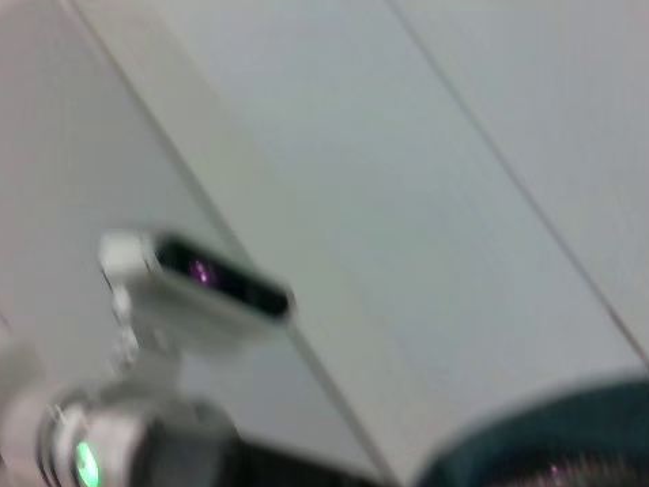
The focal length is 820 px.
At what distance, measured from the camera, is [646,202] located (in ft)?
1.681

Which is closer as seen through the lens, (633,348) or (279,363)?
(633,348)

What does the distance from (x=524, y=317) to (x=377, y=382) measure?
0.463m

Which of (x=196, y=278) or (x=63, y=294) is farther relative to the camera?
(x=63, y=294)

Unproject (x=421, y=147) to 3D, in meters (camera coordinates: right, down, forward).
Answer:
(0.081, -0.080, 0.687)

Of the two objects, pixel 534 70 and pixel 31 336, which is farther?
pixel 31 336

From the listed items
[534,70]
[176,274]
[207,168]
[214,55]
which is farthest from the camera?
[207,168]

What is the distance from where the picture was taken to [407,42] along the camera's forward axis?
62.4cm

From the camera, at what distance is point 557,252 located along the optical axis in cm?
61.3

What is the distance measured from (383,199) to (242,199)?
42.7 centimetres

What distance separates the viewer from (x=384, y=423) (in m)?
1.208

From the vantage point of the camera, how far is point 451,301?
791mm

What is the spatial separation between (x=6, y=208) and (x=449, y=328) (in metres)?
0.819

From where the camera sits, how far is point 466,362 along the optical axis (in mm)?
834

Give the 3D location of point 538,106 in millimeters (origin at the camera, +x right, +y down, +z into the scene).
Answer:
(142, -91, 545)

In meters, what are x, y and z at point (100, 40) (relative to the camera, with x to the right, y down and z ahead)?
(-0.364, -0.331, 1.364)

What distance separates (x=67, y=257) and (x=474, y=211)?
849 millimetres

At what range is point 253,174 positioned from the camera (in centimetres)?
107.2

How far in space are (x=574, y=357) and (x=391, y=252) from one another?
0.771 ft

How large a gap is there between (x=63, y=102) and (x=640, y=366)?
1056mm

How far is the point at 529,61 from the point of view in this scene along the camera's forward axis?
52.8cm

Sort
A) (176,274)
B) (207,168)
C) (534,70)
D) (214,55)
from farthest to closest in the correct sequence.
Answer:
(207,168), (214,55), (534,70), (176,274)

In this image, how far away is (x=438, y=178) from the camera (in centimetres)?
69.1
